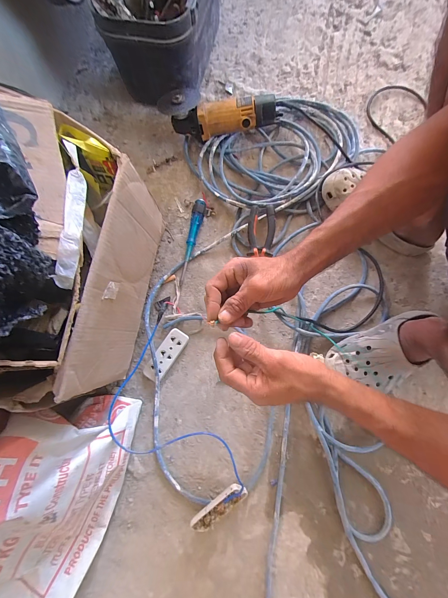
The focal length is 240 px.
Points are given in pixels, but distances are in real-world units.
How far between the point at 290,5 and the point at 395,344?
90.1cm

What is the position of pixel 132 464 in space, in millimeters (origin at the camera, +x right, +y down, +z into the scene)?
(-173, 313, 461)

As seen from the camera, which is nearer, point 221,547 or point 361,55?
point 221,547

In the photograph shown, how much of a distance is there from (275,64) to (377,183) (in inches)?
23.64

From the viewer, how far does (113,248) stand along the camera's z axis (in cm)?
35.4

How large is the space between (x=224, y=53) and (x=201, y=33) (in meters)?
0.168

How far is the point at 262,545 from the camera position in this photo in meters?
0.436

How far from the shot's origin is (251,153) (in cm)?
58.1

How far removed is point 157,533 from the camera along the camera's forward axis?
0.441 meters

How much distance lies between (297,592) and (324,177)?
783 millimetres

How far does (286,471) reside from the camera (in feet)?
1.509

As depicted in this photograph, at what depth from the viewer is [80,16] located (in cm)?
59.3

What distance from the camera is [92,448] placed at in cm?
38.6

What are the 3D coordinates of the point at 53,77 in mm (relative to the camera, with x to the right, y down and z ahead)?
(-394, -510, 561)

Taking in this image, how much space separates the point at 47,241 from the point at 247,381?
285 millimetres

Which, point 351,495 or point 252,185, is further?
point 252,185

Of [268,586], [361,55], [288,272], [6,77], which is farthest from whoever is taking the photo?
[361,55]

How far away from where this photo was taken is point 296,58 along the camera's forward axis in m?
0.634

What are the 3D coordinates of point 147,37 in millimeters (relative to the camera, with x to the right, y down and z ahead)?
(-144, -495, 461)

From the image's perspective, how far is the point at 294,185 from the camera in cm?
54.5

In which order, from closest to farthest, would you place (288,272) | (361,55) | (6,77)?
(288,272) → (6,77) → (361,55)

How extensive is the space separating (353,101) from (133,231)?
2.103 feet

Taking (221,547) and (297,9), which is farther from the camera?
(297,9)
